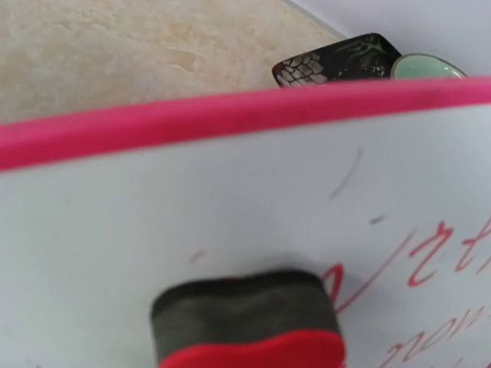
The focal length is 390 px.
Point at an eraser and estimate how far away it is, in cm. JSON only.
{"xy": [249, 330], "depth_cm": 7.1}
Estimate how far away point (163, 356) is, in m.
0.07
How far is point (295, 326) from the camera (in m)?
0.07
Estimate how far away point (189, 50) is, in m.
0.43
